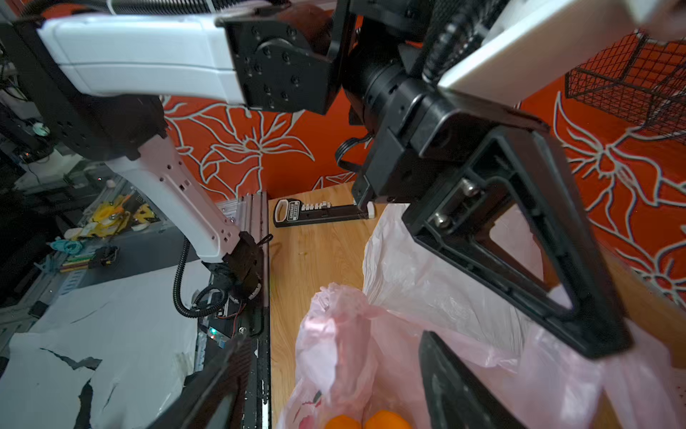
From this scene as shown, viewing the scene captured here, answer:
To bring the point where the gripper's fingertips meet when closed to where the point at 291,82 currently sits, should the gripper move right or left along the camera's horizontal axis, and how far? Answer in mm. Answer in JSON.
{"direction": "left", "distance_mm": 32}

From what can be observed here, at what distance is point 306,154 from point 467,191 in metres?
0.649

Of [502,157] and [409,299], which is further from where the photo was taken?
[409,299]

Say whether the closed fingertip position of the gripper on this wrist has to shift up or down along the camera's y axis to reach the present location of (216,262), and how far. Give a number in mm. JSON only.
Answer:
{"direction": "down", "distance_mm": 33}

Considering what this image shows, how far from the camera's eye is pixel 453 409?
64mm

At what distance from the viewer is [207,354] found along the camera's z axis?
442 mm

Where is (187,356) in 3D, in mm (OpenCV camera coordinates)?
(-273, 254, 442)

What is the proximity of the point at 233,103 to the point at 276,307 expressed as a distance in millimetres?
404

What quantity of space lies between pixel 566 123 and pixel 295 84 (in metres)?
0.708

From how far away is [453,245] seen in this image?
0.357ft

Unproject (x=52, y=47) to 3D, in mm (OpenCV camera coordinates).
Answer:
(-240, -127, 202)

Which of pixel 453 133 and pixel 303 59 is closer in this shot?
pixel 453 133

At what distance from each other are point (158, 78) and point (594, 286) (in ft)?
0.956

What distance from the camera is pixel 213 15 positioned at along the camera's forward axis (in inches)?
6.72

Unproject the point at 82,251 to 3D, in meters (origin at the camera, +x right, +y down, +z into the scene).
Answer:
(-0.685, 0.106, 0.649)

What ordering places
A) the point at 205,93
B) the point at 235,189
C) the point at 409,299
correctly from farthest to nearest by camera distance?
1. the point at 235,189
2. the point at 409,299
3. the point at 205,93

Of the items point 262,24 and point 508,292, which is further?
point 262,24

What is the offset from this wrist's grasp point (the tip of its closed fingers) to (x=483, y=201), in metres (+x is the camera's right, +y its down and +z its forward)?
(0.060, -0.054, 0.004)

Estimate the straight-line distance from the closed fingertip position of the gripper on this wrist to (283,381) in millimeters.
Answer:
387

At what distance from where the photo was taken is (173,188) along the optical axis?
0.321m

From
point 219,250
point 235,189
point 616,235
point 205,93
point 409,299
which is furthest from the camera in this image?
point 235,189

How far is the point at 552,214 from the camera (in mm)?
81

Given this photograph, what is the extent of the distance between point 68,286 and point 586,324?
0.889 m

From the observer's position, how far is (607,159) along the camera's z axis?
505mm

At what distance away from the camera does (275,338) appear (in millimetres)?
451

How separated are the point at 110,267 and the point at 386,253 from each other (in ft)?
2.238

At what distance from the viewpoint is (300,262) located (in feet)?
1.844
